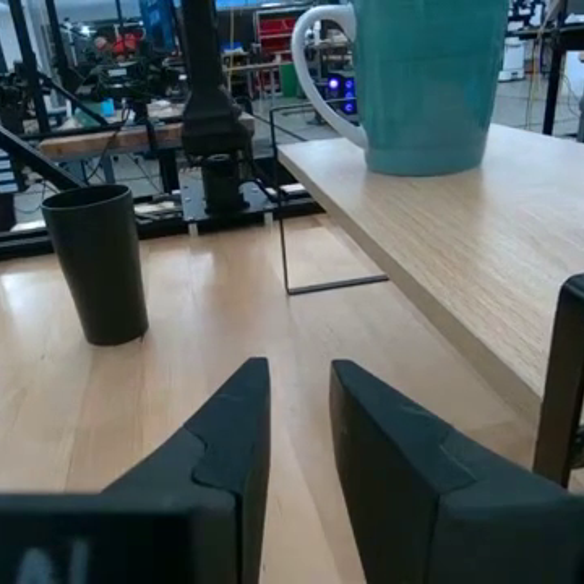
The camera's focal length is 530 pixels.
Q: sideways and vertical correction to aim the gripper at the white handled mug? (Unit: centimeters)
A: 8.4 to the right / 6.4 up
Q: distance gripper fingertips→the black cup? (Unit: centimeters) Leave out the unit.
A: 37.2
Q: How far in front of the end effector tip, along its axis, is the white handled mug? (Unit: centimeters) Leave out the unit.
A: 22.9
